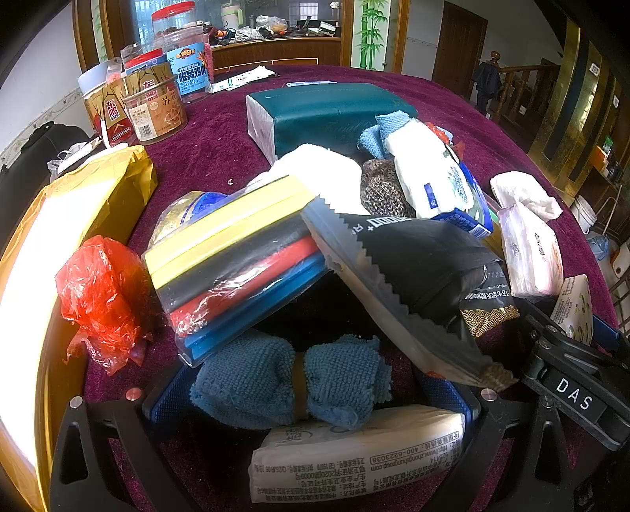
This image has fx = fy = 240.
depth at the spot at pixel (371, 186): 115 mm.
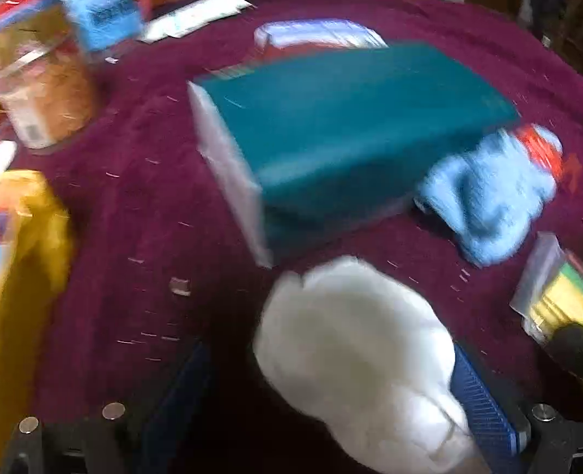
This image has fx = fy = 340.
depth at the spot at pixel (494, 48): 324 mm.
